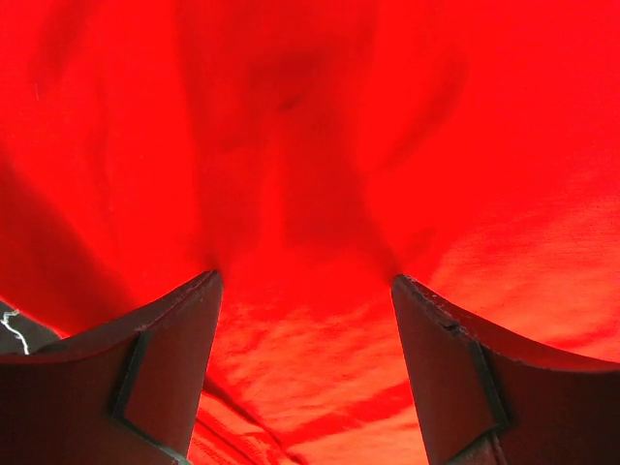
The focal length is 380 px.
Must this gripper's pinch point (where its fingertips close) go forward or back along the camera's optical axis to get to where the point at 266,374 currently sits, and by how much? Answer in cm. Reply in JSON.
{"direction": "forward", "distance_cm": 3.4}

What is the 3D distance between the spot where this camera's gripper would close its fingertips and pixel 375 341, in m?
0.047

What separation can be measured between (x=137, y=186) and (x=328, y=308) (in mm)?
88

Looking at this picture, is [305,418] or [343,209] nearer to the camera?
[343,209]

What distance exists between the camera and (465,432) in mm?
83

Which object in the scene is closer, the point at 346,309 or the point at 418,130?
the point at 418,130

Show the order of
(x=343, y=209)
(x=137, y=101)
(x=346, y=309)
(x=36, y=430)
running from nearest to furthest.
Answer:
(x=36, y=430), (x=137, y=101), (x=343, y=209), (x=346, y=309)

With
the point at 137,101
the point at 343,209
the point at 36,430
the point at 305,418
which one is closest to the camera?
the point at 36,430

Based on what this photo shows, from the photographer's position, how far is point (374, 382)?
187 mm

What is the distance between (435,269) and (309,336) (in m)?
0.062

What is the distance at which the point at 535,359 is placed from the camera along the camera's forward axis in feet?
0.233

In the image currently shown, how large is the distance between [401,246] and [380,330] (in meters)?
0.045

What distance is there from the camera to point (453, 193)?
13.1cm

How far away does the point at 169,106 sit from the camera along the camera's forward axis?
115 millimetres

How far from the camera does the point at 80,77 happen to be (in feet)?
0.360

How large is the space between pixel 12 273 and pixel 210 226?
8.2 centimetres

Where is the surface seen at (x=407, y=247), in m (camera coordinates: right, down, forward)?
(0.036, 0.004, 0.144)

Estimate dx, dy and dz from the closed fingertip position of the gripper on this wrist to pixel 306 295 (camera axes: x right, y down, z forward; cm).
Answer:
(0.0, 0.5, 0.7)

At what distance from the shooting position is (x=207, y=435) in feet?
0.684

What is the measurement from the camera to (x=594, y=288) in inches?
6.10

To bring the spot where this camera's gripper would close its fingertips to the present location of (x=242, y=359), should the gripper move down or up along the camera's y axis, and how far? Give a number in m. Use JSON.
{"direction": "down", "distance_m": 0.039}

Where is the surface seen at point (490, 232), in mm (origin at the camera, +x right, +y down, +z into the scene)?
(67, -2, 140)

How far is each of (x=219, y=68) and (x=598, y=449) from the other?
11.7 cm

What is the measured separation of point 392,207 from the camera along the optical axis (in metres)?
0.134

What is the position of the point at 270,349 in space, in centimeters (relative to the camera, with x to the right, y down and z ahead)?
(-1.9, 5.2, 17.4)

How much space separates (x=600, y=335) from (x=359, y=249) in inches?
4.85

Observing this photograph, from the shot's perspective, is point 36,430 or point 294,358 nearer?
point 36,430
